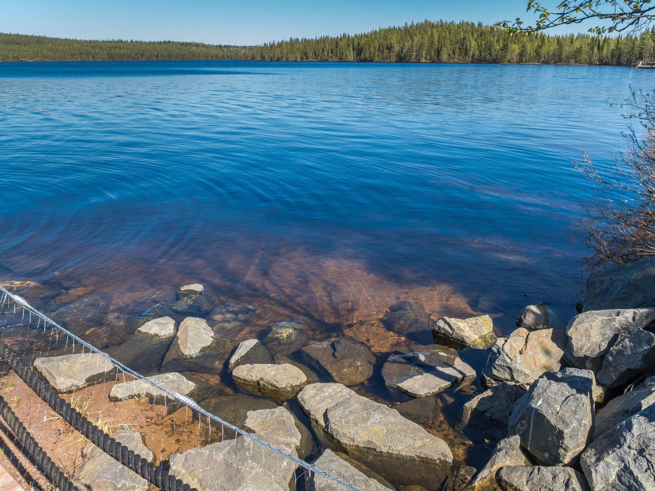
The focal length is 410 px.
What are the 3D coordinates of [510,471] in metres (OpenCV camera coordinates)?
(2.09, 2.57, 4.64)

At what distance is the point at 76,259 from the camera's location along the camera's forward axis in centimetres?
1089

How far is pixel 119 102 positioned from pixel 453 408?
151ft

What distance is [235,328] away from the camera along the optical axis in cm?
829

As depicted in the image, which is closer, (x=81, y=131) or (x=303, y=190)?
(x=303, y=190)

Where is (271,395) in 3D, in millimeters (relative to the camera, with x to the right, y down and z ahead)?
(-870, 2341, 6355)

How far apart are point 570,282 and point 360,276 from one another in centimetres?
541

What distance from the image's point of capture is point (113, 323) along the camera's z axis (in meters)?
8.12

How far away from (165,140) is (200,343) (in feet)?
71.4

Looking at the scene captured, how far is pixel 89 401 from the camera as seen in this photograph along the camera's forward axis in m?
5.77

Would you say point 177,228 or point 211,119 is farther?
point 211,119

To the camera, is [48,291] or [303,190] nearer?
[48,291]

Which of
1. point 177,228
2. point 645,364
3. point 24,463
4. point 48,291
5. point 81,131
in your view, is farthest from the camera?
point 81,131

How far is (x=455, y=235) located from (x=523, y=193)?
5887mm

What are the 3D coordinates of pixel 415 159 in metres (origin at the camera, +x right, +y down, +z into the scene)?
(4.88, -4.79, 22.56)

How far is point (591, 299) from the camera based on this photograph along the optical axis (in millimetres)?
8062

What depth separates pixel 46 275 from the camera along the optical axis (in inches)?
393

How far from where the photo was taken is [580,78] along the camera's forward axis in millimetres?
76875

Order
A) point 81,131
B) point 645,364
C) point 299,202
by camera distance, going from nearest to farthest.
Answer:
1. point 645,364
2. point 299,202
3. point 81,131

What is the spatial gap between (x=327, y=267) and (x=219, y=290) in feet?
9.82

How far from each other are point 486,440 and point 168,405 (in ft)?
14.7

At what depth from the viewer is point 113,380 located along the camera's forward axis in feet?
20.7

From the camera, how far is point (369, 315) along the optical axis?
29.1ft
